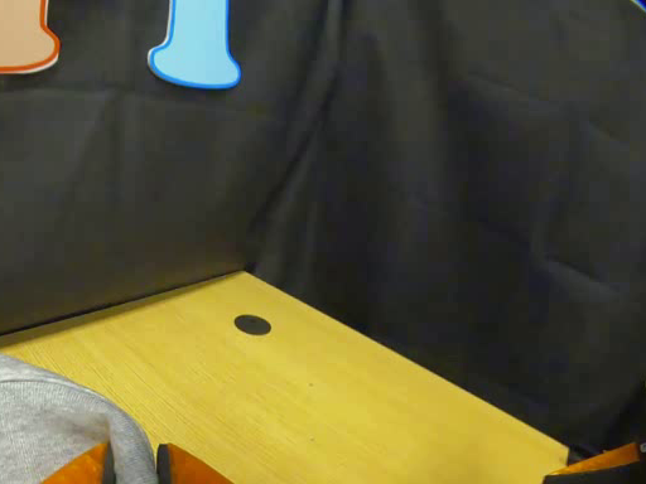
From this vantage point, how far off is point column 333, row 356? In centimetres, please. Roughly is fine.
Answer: 53 cm.
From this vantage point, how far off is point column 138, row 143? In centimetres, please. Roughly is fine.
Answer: 38 cm.
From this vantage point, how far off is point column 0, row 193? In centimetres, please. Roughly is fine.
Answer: 26 cm.
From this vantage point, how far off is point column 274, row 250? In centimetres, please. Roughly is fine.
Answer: 70 cm.
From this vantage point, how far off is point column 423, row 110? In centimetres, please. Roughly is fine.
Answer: 65 cm.
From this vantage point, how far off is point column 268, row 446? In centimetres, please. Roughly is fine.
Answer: 33 cm.
